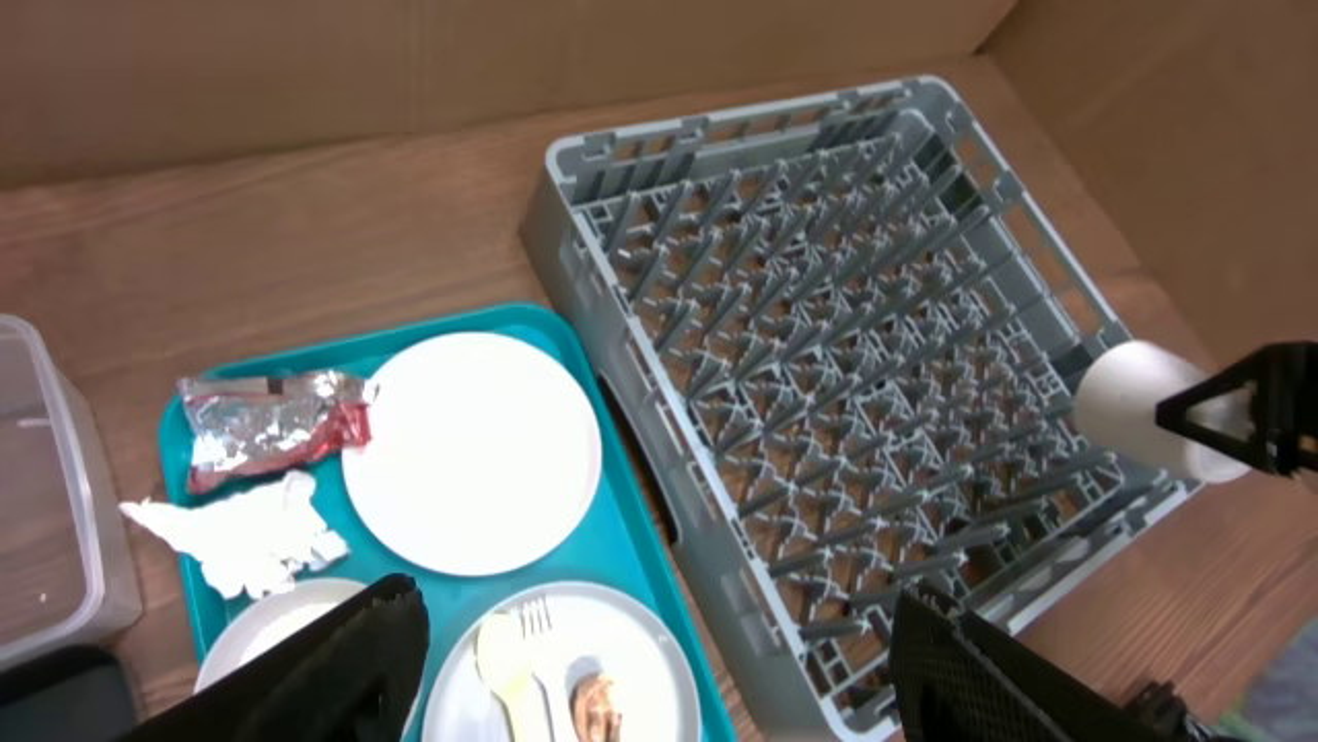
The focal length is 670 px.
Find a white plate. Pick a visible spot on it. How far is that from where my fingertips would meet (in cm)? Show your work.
Where the fingertips would meet: pixel (654, 609), depth: about 9.5 cm
White plate: pixel (474, 473), depth: about 50.5 cm
Ahead = object depth - fingertip depth = 50.5 - 9.5 = 41.0 cm
Right of the fingertips: about -14.0 cm
Down from the fingertips: about 4.2 cm
Distance = sqrt(ahead^2 + right^2 + down^2) = sqrt(41.0^2 + (-14.0)^2 + 4.2^2) = 43.5 cm
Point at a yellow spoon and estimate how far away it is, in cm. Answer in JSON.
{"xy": [505, 660], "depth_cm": 45.3}
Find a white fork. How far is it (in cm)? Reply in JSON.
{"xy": [538, 627], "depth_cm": 47.1}
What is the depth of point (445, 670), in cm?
8.2
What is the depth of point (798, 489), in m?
0.58
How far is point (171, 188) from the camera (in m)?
0.53
